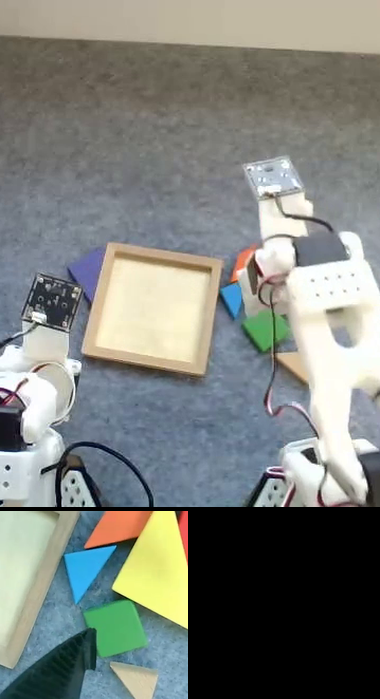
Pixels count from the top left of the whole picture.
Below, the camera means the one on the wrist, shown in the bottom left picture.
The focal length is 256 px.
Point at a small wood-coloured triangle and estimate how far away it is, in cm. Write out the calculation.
Pixel: (139, 681)
Edges: (127, 689), (153, 669)
Size in the image = √((153 - 127)² + (689 - 669)²) = 33 px
Actual size ≈ 2.3 cm
Depth = focal length · actual size / size in the image = 256 · 2.3 / 33 = 17.8 cm
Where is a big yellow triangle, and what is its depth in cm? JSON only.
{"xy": [162, 570], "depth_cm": 15.9}
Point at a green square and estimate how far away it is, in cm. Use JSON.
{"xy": [115, 627], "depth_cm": 17.0}
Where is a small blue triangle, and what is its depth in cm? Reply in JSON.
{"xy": [86, 568], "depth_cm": 16.5}
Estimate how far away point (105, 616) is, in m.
0.169
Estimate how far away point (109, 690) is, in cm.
19.0
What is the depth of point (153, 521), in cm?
15.3
